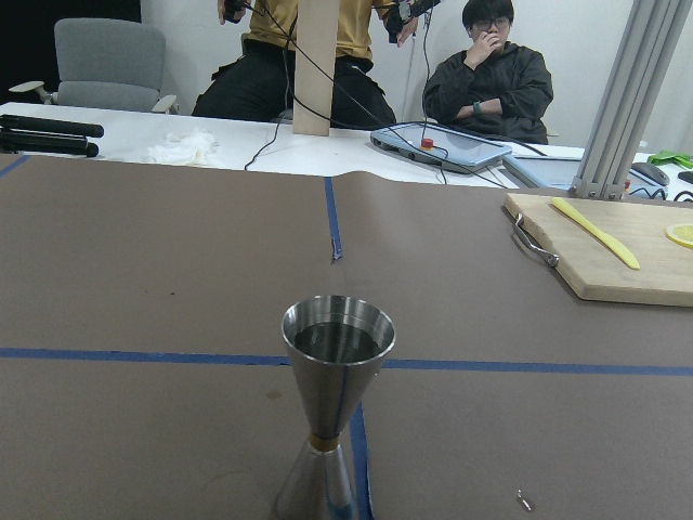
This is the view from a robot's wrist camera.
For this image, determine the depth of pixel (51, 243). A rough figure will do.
Around 0.47 m.
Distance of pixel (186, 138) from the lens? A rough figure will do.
Around 1.09 m.
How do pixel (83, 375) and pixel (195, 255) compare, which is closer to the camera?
Pixel (83, 375).
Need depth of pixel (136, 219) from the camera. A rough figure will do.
Around 0.54 m.
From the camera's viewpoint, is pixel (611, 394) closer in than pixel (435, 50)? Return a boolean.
True
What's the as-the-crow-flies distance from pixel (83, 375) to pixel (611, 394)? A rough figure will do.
Around 0.37 m.
